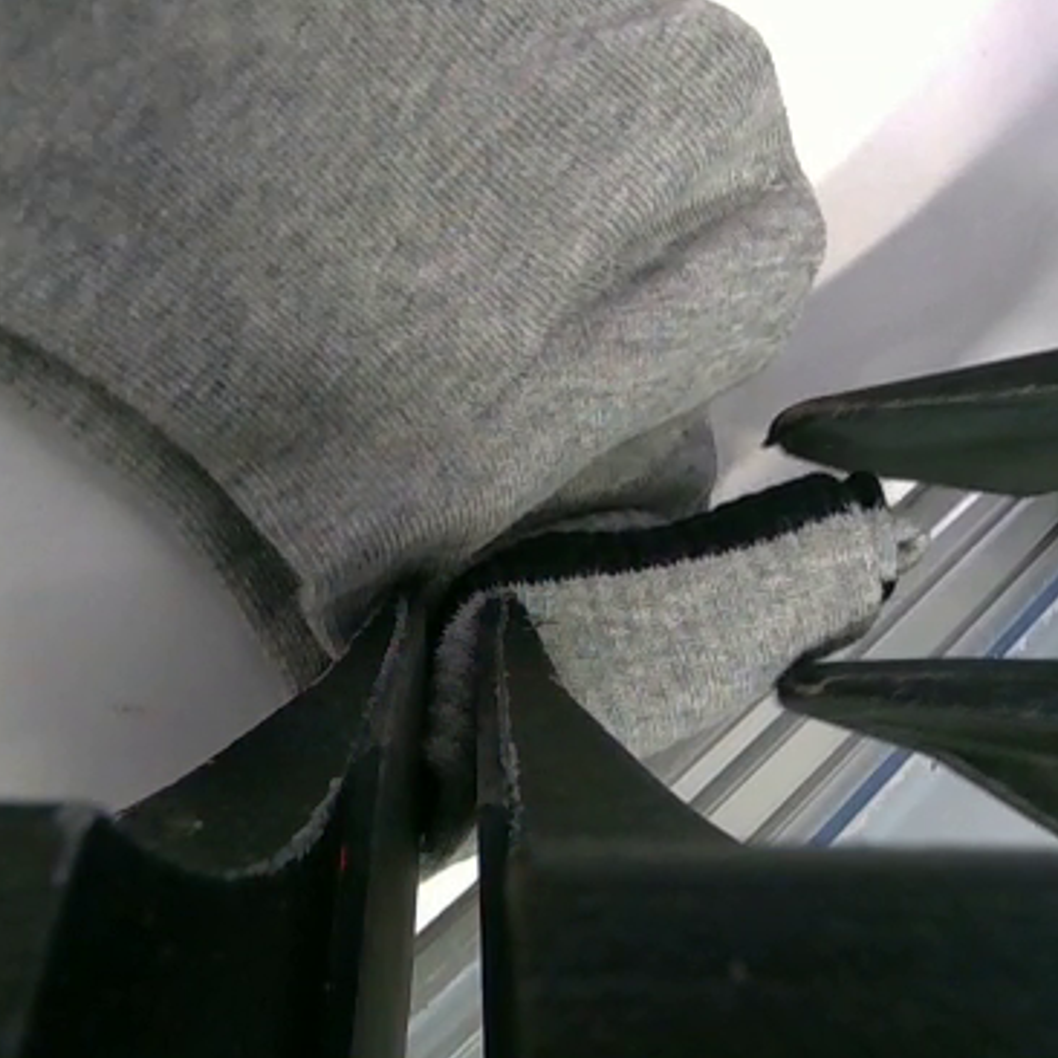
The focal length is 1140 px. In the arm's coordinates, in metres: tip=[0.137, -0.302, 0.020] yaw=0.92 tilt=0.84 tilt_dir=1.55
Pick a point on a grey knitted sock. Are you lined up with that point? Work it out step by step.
Grey knitted sock: pixel (235, 114)
Where the gripper would land if lowered straight down: (392, 576)
Error right in the image ≈ -0.020 m
Error up in the image ≈ 0.064 m
Image right, in the arm's axes = (cos(yaw), sin(yaw)) = (cos(0.92), sin(0.92)) = (0.606, 0.796)
Image up, in the arm's axes = (-sin(yaw), cos(yaw)) = (-0.796, 0.606)
Move = error right · image right + error up · image up = -0.020 · (0.606, 0.796) + 0.064 · (-0.796, 0.606) = (-0.063, 0.023) m
Target = tip + move = (0.137, -0.302) + (-0.063, 0.023) = (0.074, -0.279) m
Length of the move = √((-0.063)² + 0.023²) = 0.067 m
Lined up (within 0.02 m)? 0.067 ≥ 0.02, so no
